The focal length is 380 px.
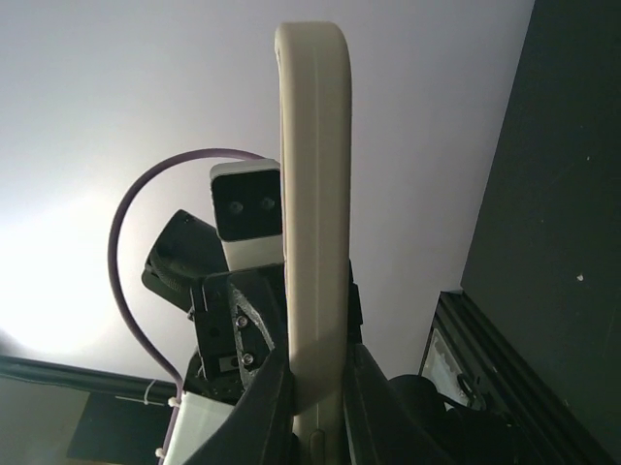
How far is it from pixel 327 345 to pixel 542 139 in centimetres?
46.9

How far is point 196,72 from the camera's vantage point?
23.25 inches

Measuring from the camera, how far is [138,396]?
2.482 ft

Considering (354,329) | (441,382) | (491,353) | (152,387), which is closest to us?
(354,329)

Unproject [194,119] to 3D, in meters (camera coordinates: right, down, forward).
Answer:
(-0.181, -0.184, 0.611)

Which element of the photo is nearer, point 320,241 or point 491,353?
point 320,241

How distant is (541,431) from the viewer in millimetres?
350

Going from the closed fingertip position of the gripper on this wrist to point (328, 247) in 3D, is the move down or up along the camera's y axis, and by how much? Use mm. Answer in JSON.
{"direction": "up", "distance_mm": 31}

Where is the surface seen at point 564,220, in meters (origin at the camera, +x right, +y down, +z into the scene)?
(0.258, -0.013, 0.376)

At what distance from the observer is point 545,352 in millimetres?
373

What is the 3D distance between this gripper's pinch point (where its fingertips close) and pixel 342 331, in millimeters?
25

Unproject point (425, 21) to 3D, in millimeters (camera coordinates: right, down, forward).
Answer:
(183, -327, 579)

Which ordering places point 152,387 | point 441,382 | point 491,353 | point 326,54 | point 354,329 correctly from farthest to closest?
point 152,387
point 441,382
point 491,353
point 354,329
point 326,54

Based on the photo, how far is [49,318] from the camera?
71.8 cm

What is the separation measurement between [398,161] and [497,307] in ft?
0.92

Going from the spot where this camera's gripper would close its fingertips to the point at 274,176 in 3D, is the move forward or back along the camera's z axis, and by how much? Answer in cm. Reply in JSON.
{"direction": "forward", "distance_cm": 11.4}

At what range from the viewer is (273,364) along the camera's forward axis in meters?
0.08

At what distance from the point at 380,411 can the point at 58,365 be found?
2.934 ft

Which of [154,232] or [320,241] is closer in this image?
[320,241]

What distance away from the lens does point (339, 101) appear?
0.06 meters

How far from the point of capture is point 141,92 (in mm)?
603

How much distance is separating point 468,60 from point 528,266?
0.35 meters

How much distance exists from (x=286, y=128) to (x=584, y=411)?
381 millimetres

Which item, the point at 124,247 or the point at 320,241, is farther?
the point at 124,247

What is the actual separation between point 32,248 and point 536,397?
0.80 m

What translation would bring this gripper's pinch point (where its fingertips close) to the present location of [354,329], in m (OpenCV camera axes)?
(0.027, 0.026, 0.140)

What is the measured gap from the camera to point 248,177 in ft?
0.69
